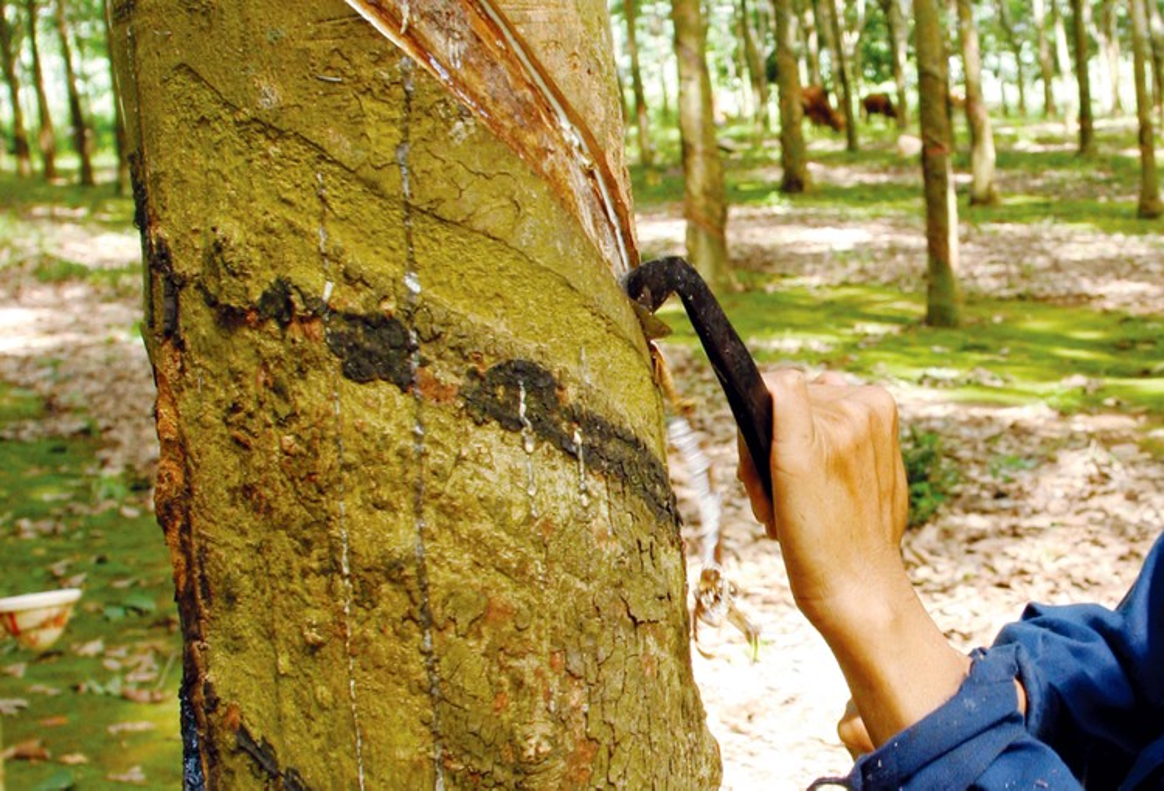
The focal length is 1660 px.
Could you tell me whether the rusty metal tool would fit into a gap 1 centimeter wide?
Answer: no
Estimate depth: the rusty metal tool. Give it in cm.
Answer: about 97.4 centimeters
